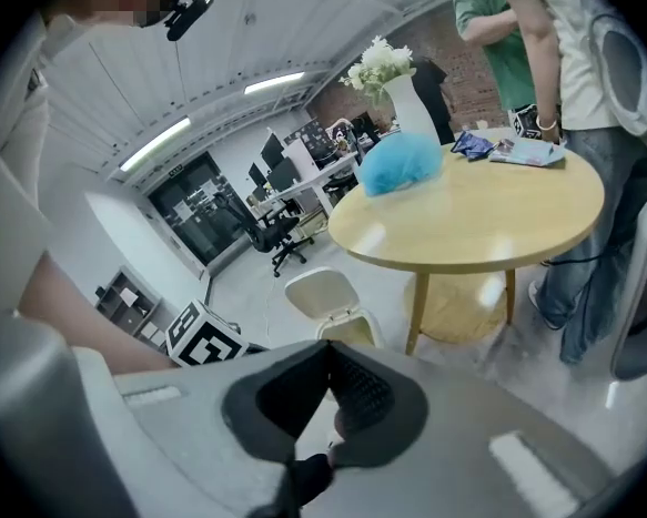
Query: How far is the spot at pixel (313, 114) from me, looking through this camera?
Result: Close to 4.1 m.
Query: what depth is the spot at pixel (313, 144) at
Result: 1.3 m.
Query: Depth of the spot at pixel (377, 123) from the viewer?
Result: It's roughly 3.1 m from the lens.
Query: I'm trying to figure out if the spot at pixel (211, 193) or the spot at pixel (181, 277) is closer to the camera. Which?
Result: It's the spot at pixel (181, 277).
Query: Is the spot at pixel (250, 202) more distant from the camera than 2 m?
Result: Yes.
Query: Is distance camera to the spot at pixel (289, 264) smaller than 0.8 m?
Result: No.
